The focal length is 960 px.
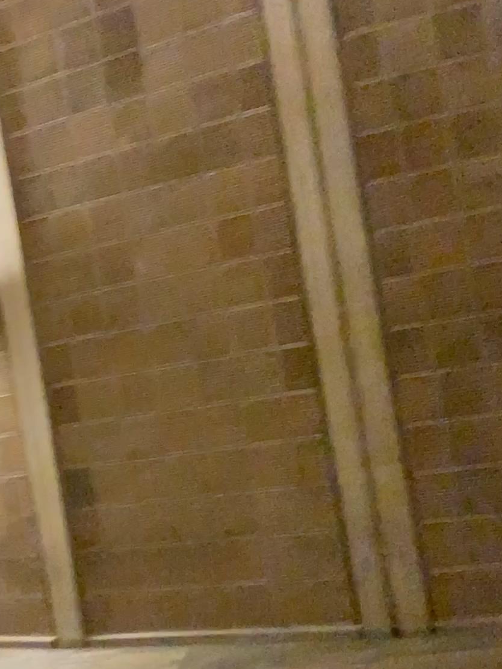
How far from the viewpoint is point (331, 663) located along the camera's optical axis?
15.3ft

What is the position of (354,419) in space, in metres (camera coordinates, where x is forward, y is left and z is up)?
(5.02, -0.54, -0.44)

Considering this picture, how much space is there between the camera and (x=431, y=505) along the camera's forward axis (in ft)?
16.3

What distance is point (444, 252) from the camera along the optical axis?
4.94m

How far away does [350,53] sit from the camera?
16.6ft

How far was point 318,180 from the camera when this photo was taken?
5.06 m

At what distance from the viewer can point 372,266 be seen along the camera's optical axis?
5005 mm

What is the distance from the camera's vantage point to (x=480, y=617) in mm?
4912

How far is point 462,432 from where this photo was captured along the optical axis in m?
4.93

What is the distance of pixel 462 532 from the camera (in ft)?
16.2
